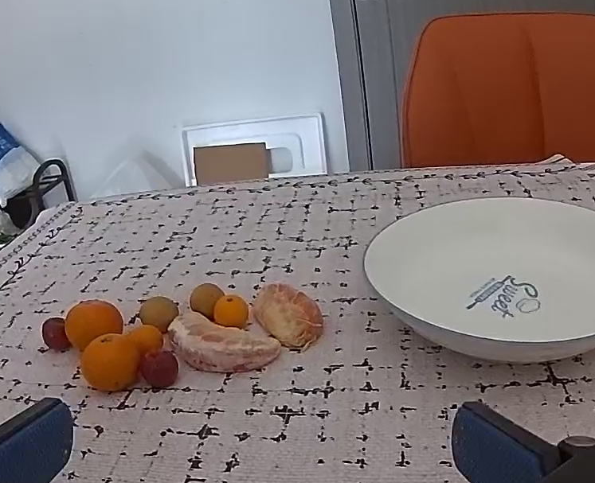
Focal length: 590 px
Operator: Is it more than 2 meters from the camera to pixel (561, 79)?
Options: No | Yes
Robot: No
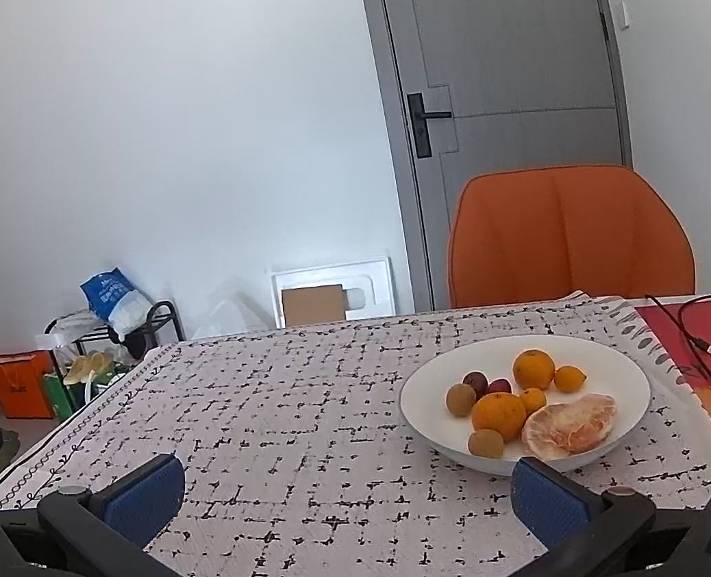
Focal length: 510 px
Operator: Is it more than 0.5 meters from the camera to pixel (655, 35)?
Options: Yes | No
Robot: Yes
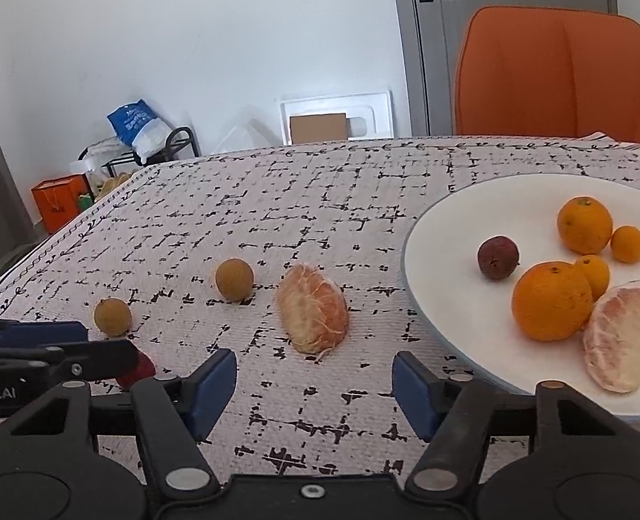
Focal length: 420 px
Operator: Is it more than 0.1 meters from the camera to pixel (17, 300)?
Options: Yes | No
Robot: Yes
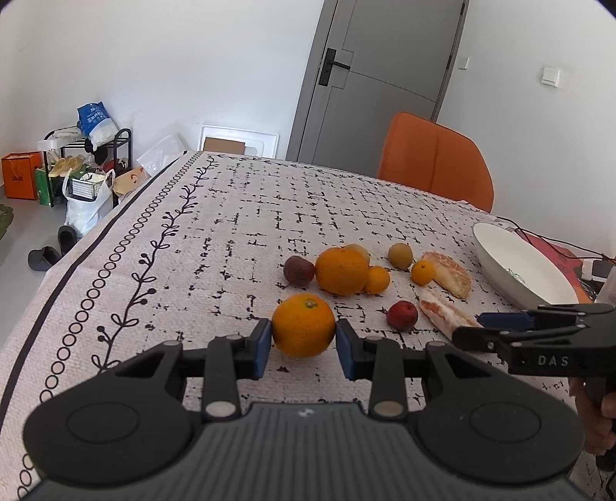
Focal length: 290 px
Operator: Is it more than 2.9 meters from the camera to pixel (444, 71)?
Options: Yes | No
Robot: No
